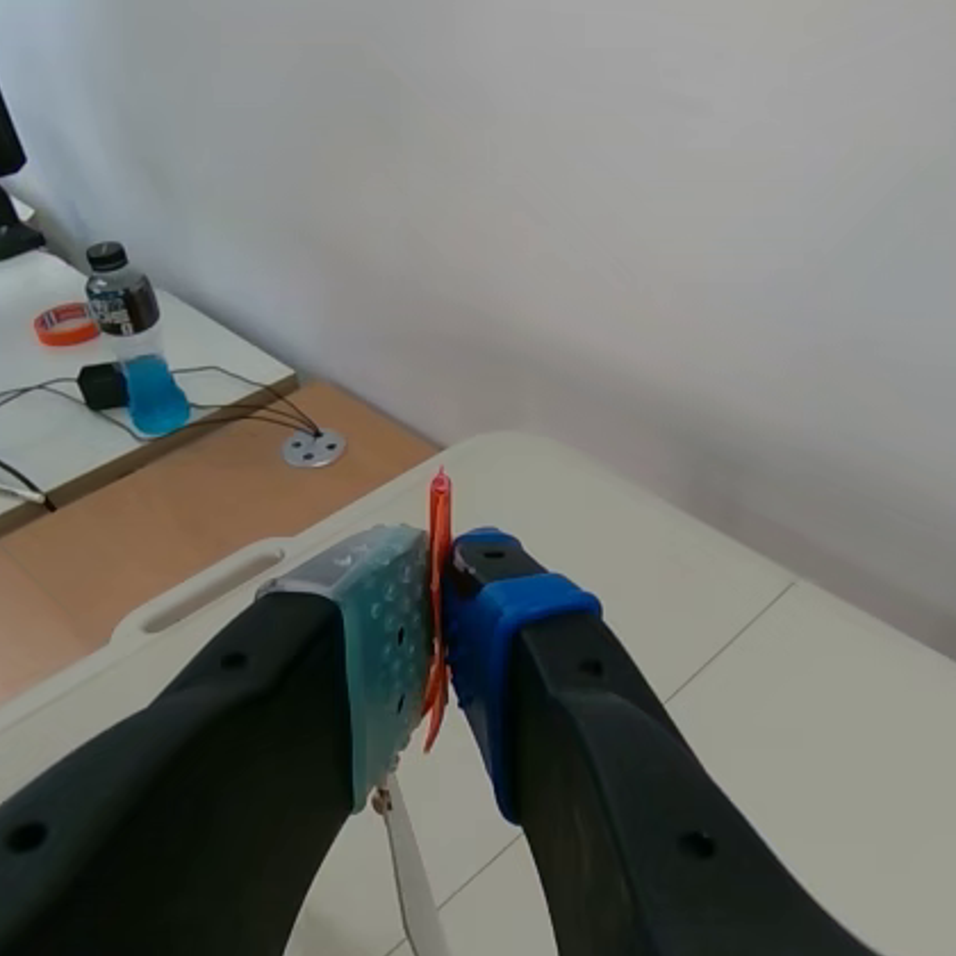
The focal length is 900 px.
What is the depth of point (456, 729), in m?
0.508
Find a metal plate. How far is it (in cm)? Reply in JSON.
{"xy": [308, 449], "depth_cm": 106.8}
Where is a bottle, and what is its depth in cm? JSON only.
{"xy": [119, 294], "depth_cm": 96.1}
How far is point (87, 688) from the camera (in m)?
0.527
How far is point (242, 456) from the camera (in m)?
1.057
